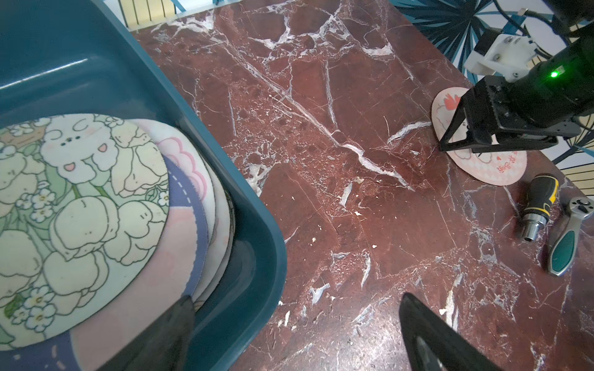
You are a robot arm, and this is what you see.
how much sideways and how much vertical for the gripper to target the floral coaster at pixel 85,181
181 mm to the left and 10 mm up.

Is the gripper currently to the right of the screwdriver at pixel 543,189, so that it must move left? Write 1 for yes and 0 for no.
0

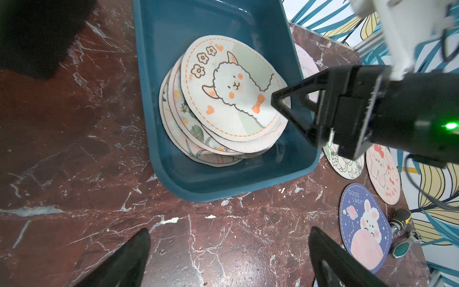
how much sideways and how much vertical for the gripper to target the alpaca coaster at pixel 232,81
5 mm to the right and 53 mm up.

